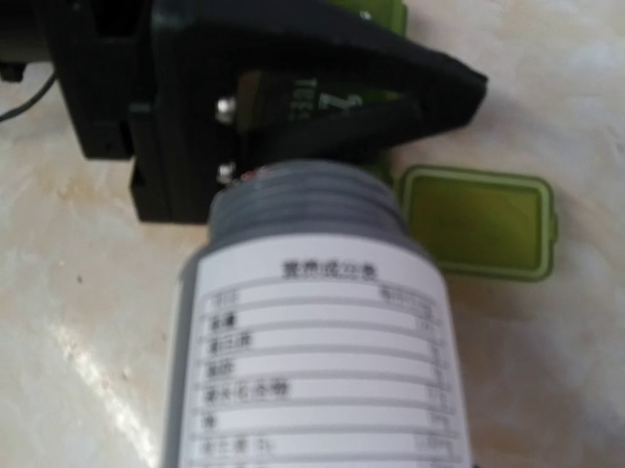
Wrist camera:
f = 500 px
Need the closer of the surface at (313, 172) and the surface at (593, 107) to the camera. The surface at (313, 172), by the look of it.
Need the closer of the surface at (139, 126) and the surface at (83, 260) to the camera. The surface at (139, 126), by the look of it.
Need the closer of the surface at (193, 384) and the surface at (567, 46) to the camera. The surface at (193, 384), by the look of it.
